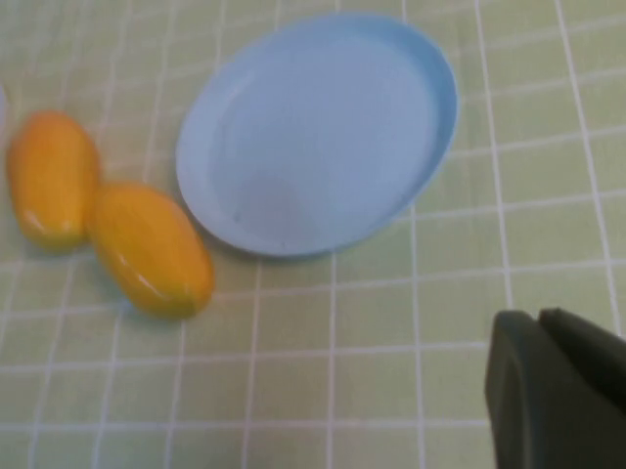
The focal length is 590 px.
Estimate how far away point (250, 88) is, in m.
0.44
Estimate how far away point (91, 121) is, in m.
0.48
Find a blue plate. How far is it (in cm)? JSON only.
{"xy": [319, 127], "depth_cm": 40.2}
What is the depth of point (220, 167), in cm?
41.4
